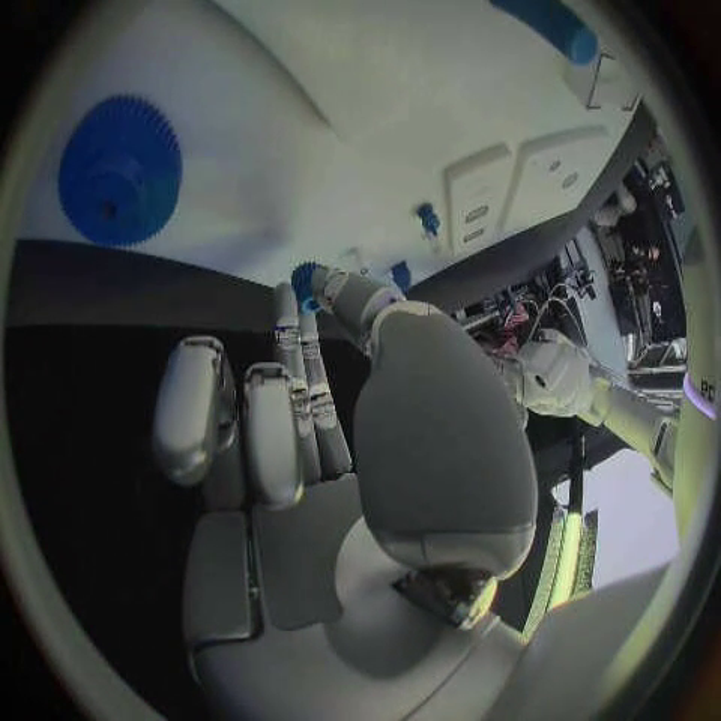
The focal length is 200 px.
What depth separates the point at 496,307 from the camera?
1299 millimetres

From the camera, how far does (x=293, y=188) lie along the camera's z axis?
0.10 metres

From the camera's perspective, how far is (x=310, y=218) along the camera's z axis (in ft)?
0.40

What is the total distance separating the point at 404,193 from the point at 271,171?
9.1 cm

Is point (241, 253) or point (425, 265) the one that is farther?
point (425, 265)

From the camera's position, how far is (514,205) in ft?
0.47

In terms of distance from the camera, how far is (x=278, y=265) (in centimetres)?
15.5

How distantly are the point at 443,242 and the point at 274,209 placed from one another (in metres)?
0.18

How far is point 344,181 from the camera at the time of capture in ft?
0.34

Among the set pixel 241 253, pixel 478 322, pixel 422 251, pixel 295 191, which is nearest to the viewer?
pixel 295 191

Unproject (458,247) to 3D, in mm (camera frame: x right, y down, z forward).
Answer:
(121, -106, 204)

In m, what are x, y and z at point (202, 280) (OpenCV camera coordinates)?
(-0.124, -0.052, 0.132)

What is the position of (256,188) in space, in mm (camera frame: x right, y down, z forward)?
(-53, -74, 87)

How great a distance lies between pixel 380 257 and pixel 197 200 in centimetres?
16.6

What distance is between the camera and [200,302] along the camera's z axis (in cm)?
15.6

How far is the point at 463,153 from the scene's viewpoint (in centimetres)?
9.6

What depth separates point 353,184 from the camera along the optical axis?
0.351ft

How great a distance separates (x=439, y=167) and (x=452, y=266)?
0.610 feet

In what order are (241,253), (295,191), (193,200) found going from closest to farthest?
(193,200) < (295,191) < (241,253)

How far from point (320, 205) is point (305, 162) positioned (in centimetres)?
3.1

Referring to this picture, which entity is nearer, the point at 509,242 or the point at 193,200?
the point at 193,200

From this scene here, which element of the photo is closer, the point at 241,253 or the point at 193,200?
the point at 193,200

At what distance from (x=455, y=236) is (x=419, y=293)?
0.520ft
